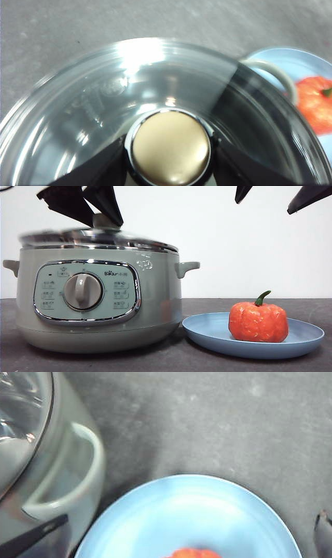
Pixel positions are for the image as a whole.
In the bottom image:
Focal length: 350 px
The arm brings its fingertips to the plate at (258,527) by translating the gripper six centimetres to the right, eleven centimetres down and seventeen centimetres forward.
